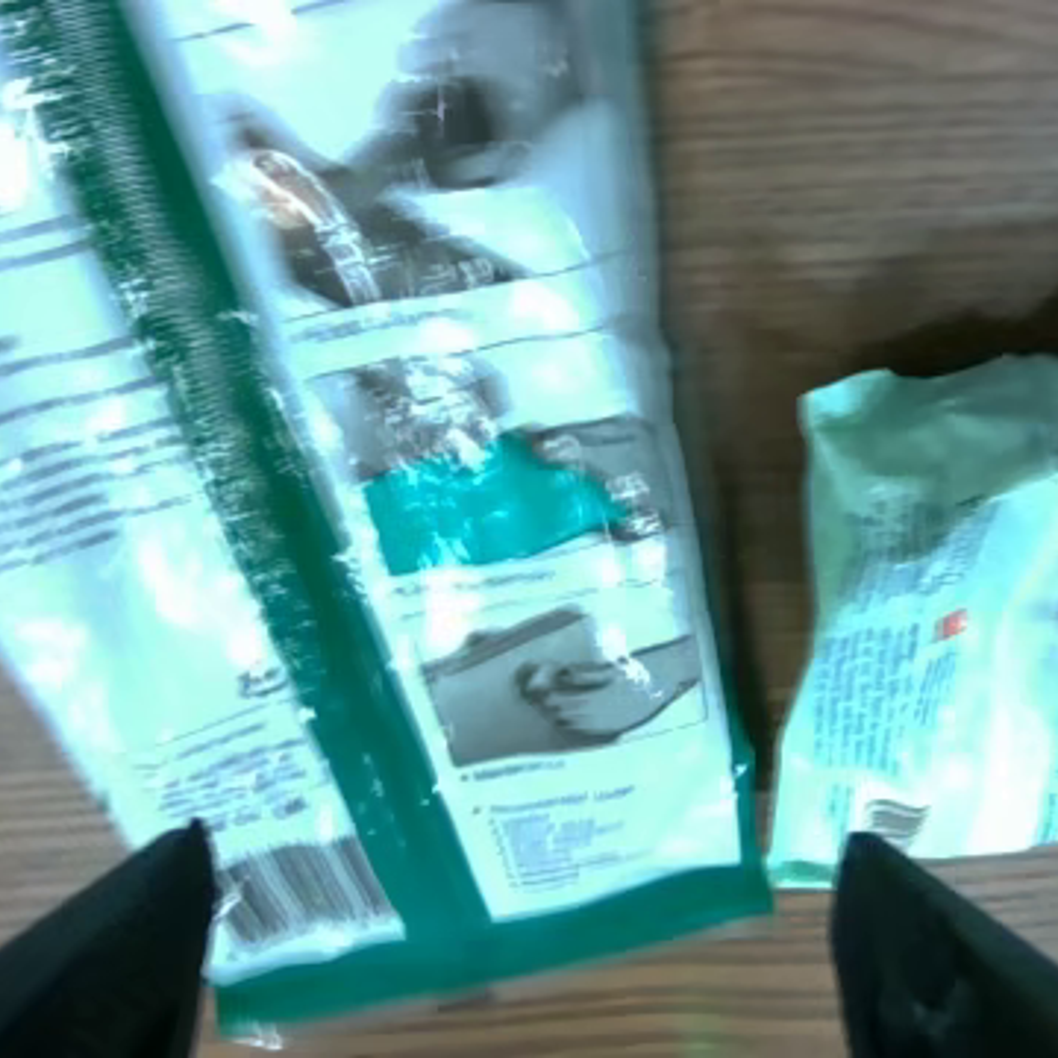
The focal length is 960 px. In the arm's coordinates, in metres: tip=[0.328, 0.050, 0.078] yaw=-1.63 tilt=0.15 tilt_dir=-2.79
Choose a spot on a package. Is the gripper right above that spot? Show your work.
Package: at (1038, 486)
Spot straight below the gripper: (494, 449)
Offset right in the picture ≈ 0.085 m
Offset up in the picture ≈ 0.006 m, ignoring height (the point only appears below the landing spot because of the viewpoint)
Picture right, in the arm's axes = (cos(yaw), sin(yaw)) = (cos(-1.63), sin(-1.63)) = (-0.059, -0.998)
Picture up, in the arm's axes = (-sin(yaw), cos(yaw)) = (0.998, -0.059)
Move = offset right * picture right + offset up * picture up = 0.085 * (-0.059, -0.998) + 0.006 * (0.998, -0.059) = (0.001, -0.085) m
New position = tip + move = (0.328, 0.050) + (0.001, -0.085) = (0.329, -0.035) m
Length of the move = sqrt(0.001^2 + (-0.085)^2) = 0.085 m
Lined up (within 0.02 m)? 0.085 >= 0.02, so no
